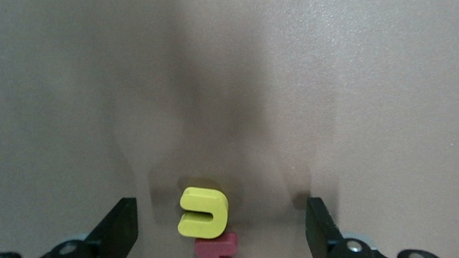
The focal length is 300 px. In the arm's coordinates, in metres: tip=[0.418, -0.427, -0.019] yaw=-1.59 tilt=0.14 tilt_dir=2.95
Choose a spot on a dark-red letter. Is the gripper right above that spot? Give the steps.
Dark-red letter: pixel (217, 254)
Spot straight below the gripper: (222, 205)
Gap right in the picture ≈ -0.002 m
Gap up in the picture ≈ -0.017 m
Picture right, in the arm's axes = (cos(yaw), sin(yaw)) = (cos(-1.59), sin(-1.59)) = (-0.019, -1.000)
Picture up, in the arm's axes = (-sin(yaw), cos(yaw)) = (1.000, -0.019)
Move = gap right × picture right + gap up × picture up = -0.002 × (-0.019, -1.000) + (-0.017) × (1.000, -0.019) = (-0.017, 0.002) m
Goal = tip + move = (0.418, -0.427) + (-0.017, 0.002) = (0.401, -0.425) m
Distance to move = √((-0.017)² + 0.002²) = 0.017 m
Lined up (within 0.02 m)? 0.017 < 0.02, so yes
